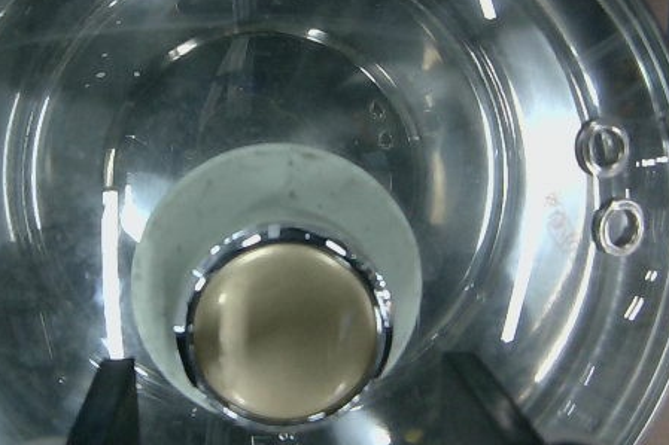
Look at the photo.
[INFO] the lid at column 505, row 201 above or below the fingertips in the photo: above
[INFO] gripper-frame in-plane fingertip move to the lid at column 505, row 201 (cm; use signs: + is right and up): 8.2, 2.8
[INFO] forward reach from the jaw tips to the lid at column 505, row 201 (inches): 3.3
